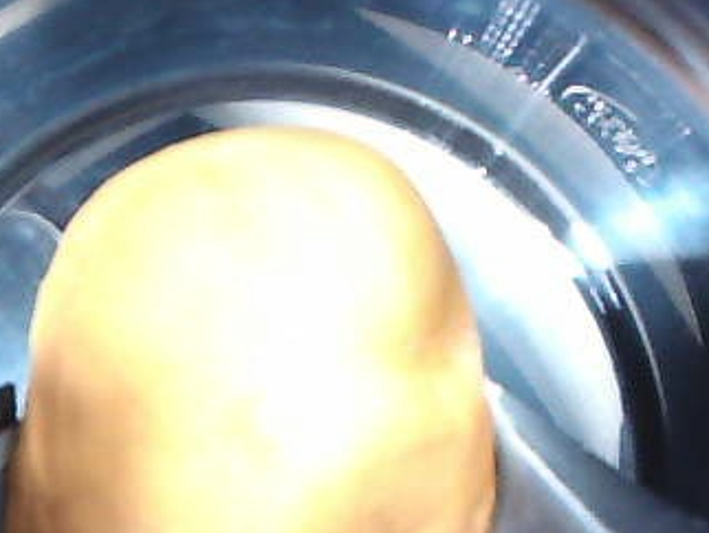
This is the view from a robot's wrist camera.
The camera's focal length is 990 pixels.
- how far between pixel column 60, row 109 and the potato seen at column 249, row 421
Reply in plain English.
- They're about 0.086m apart.
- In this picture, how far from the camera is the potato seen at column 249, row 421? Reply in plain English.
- I'd estimate 0.095m.
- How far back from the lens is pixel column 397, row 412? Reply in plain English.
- 0.101m from the camera.
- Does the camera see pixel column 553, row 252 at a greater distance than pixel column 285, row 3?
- Yes
